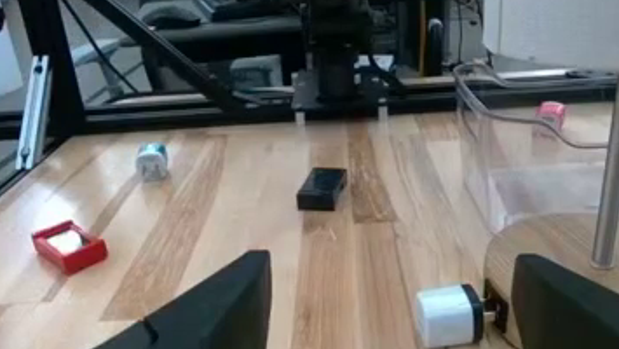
How far is the white plug @ (448,314) from where the picture was taken, in cm?
Answer:
32.8 cm.
From the viewpoint of this shot, is the spot at (274,238) under 20 cm away?
Answer:
No.
Depth to the spot at (54,227), please. [cm]
Answer:
49.0 cm.
Tell me how far it is between the white plug @ (448,314) and the spot at (396,313). [cm]
Answer:
5.2 cm.
Estimate the true distance between the spot at (246,198) and the spot at (347,100). [cm]
Answer:
25.1 cm.
checking depth order, the spot at (347,100) or the spot at (117,238) nearer the camera?
Answer:
The spot at (117,238).
Give the depth of the spot at (431,201) relative to the camera. [cm]
Answer:
51.5 cm.
Can you tell me whether the spot at (396,313) or the spot at (246,198) is closer to the camera?
Answer:
The spot at (396,313).
